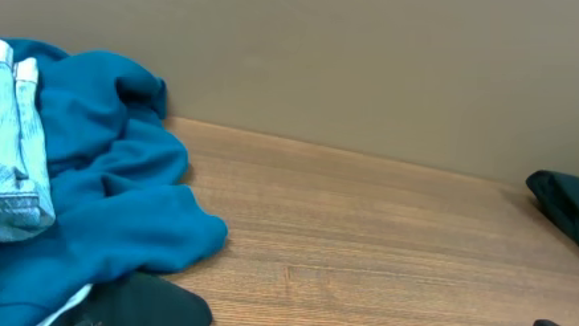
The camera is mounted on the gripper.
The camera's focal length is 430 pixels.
(1) How far is the blue garment near (109,202) from the point at (102,207)?
Solution: Approximately 0.7 centimetres.
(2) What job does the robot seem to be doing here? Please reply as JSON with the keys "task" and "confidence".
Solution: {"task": "handling or sorting clothes", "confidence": "medium"}
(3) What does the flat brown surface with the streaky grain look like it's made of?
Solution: Wood, or a wood-look laminate
(4) For this image, determine the depth of the blue garment near (109,202).
Solution: Approximately 34.9 centimetres.
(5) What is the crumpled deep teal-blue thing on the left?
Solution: A piece of fabric, perhaps clothing
(6) what is distance of the point at (305,52) to the camera
Solution: Approximately 57.5 centimetres.
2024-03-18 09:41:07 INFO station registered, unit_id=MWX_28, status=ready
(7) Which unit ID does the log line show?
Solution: The log line shows the unit ID MWX_28.
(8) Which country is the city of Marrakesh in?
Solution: Morocco
(9) Say whether the point at (514,306) is located less than 50 centimetres from the camera that shot this. Return a boolean.
Solution: True
